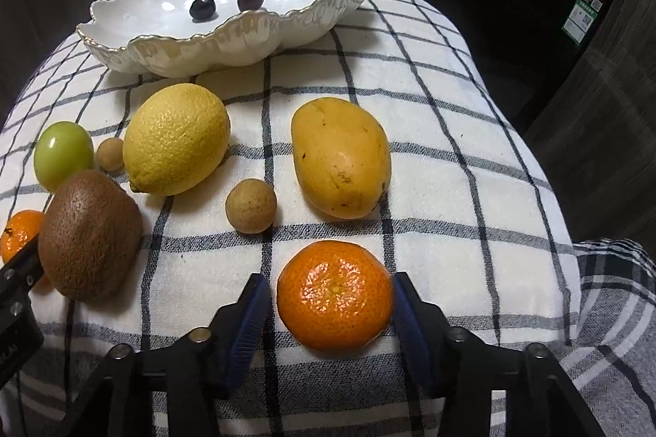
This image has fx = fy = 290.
Measure the width of the mango at (340, 158) from the image. Answer: 4.6 centimetres
Is the mango at (340, 158) or is the white scalloped bowl at (249, 44) the farther one from the camera? Answer: the white scalloped bowl
